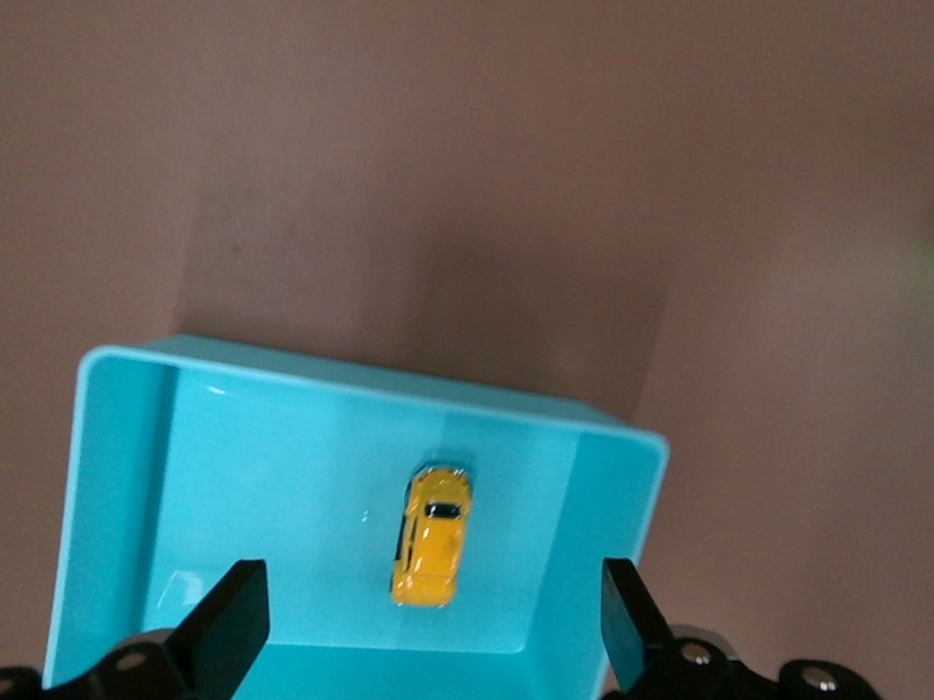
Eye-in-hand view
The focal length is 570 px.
The range from the camera to the car at (434, 535) is 39 cm.
